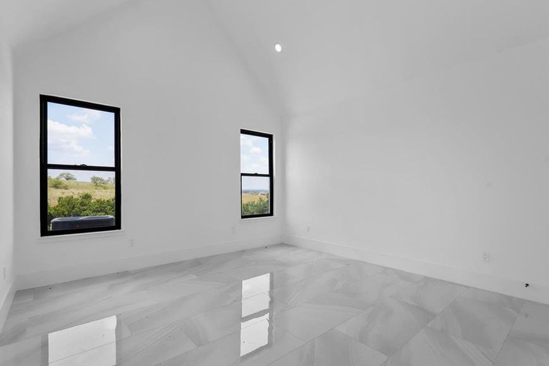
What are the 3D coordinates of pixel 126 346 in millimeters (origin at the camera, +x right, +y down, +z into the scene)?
(-1061, 1170, 2131)

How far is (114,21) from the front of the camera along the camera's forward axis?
382 centimetres

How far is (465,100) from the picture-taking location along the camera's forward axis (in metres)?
3.48

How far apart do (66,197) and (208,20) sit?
10.5 ft

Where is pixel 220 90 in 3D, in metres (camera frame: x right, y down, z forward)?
(-0.90, -1.54, 4.96)

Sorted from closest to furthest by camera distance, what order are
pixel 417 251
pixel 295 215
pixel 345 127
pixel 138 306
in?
1. pixel 138 306
2. pixel 417 251
3. pixel 345 127
4. pixel 295 215

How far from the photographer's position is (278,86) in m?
5.27

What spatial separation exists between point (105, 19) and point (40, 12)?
1073mm

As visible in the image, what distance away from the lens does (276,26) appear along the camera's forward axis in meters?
4.24

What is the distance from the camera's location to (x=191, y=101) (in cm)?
463

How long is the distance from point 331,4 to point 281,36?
0.96 meters

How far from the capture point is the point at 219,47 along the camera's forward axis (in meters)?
4.78

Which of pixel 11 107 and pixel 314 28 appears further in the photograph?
pixel 314 28

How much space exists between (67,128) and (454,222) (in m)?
4.87

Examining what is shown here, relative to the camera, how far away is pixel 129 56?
13.1 feet

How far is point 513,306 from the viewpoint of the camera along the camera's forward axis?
2874 millimetres

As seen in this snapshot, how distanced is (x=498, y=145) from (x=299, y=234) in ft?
11.1

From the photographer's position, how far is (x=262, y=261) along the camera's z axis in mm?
4540

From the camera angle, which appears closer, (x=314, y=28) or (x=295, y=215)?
(x=314, y=28)

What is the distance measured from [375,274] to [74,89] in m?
4.41

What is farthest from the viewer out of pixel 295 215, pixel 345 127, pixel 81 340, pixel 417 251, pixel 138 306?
pixel 295 215

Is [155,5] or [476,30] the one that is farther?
[155,5]

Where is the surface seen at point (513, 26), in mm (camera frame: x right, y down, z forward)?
(2356, -1538, 2933)
